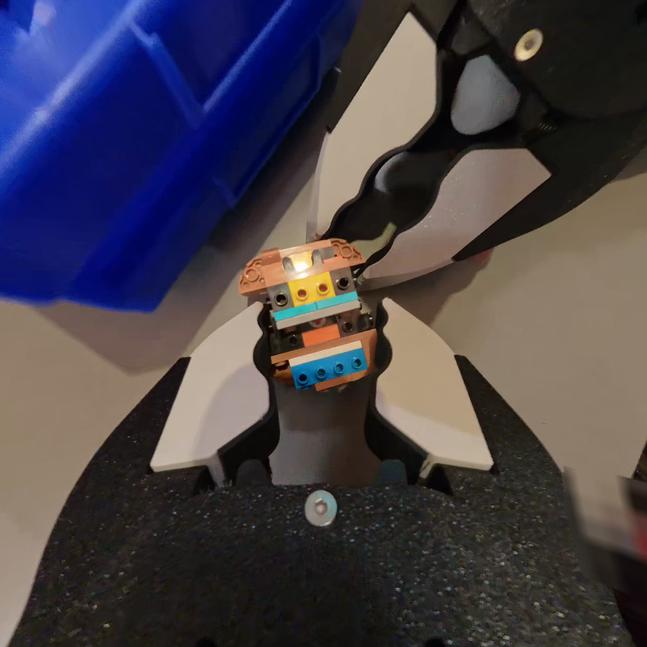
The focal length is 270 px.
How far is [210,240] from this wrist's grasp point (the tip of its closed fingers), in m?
0.076

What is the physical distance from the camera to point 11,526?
13.8 cm

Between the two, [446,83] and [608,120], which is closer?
[608,120]

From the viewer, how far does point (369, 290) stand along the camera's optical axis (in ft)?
0.529

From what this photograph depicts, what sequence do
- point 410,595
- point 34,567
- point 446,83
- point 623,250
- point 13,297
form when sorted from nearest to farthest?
1. point 410,595
2. point 13,297
3. point 446,83
4. point 34,567
5. point 623,250

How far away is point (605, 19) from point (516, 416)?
104mm

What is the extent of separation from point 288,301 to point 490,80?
106mm

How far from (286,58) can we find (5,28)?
0.121 metres

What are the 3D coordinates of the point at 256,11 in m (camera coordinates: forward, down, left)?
(0.076, -0.087, 0.019)

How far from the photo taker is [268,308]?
0.124 meters

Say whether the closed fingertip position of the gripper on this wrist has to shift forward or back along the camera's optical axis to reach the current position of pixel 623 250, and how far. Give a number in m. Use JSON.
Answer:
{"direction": "forward", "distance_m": 0.027}

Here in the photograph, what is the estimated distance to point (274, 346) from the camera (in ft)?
0.390

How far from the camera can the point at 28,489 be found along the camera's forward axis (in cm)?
14.0

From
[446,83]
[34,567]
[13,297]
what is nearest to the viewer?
[13,297]

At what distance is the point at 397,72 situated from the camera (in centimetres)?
9.2

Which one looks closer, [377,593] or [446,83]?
[377,593]

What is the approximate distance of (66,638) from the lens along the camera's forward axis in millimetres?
37

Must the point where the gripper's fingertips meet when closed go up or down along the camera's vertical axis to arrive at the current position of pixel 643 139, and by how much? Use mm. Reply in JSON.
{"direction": "up", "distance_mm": 45}

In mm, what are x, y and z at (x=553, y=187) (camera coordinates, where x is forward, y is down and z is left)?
(92, -46, -78)

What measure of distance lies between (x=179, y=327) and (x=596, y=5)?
189mm

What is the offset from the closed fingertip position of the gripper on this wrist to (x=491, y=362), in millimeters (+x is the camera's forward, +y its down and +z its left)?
(16, 33, -100)

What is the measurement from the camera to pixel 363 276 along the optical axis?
5.38 inches

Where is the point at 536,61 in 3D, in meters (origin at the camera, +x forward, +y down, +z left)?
(0.077, -0.074, -0.060)

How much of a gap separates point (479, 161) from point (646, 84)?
0.039 m

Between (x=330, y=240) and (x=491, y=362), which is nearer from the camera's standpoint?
(x=330, y=240)

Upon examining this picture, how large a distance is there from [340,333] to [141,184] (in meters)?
0.085

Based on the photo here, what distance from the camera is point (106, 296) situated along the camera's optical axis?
0.097 meters
